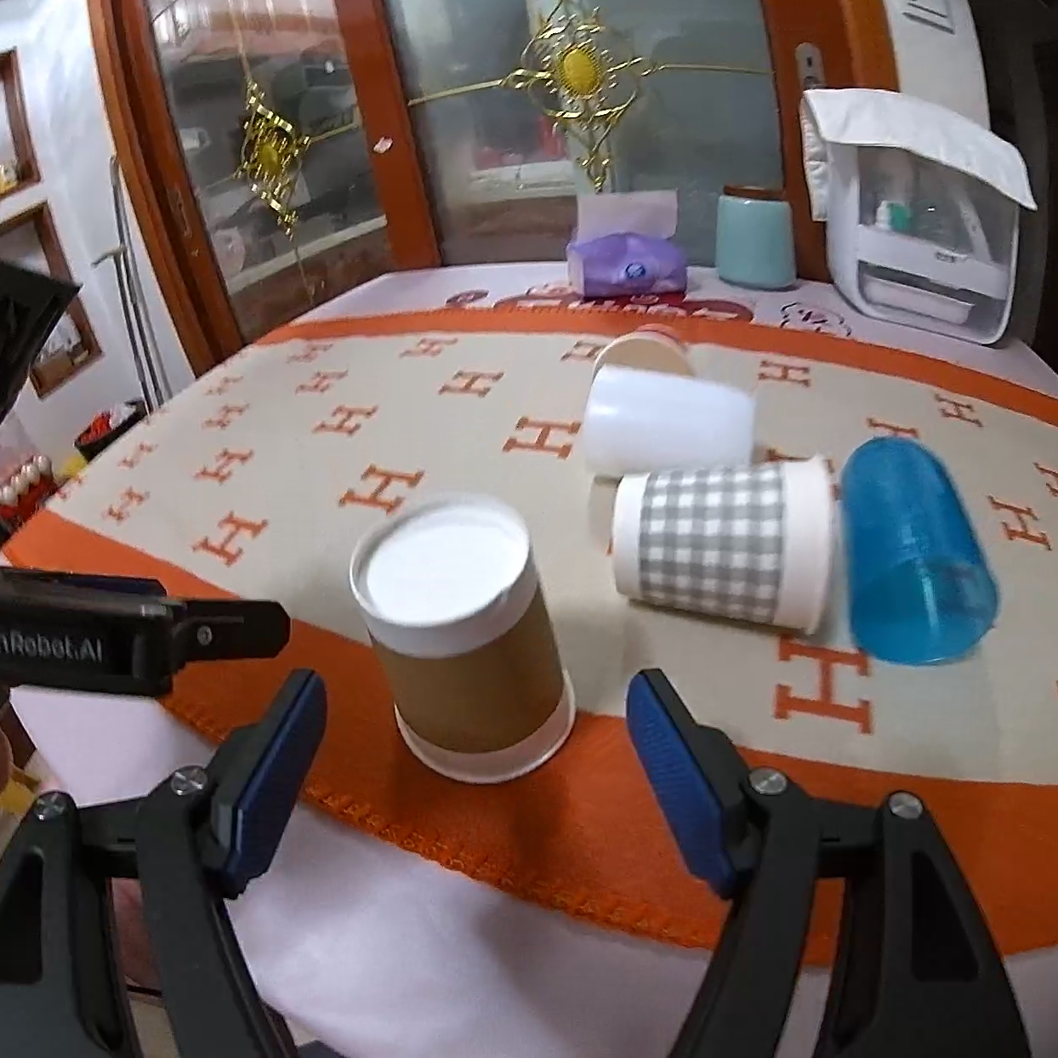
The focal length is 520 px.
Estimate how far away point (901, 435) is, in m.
0.276
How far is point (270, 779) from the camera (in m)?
0.083
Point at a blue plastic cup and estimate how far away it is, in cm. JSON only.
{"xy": [921, 583], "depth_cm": 14.1}
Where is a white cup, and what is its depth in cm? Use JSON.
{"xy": [642, 418], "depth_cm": 25.2}
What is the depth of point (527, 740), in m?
0.166
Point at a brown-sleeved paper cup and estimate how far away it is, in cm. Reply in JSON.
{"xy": [443, 580], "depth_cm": 14.1}
